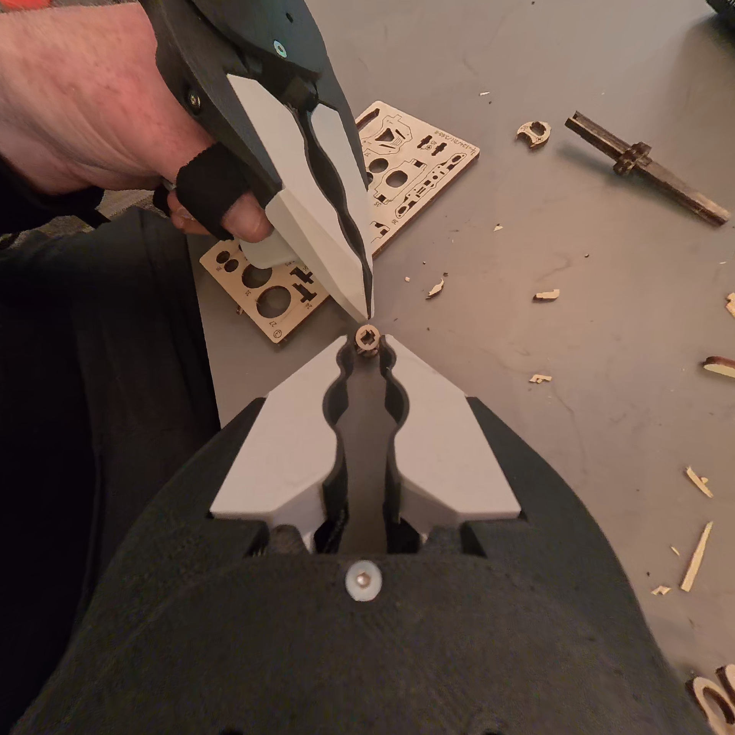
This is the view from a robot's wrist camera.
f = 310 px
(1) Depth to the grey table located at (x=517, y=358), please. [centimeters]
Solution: About 14.9 cm
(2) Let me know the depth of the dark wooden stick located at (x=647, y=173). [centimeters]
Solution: About 15.3 cm
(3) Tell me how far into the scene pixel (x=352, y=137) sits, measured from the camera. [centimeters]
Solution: About 15.9 cm
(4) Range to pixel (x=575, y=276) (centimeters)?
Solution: About 15.5 cm
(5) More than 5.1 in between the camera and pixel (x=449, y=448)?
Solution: No
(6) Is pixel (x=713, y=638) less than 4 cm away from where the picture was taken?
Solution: No
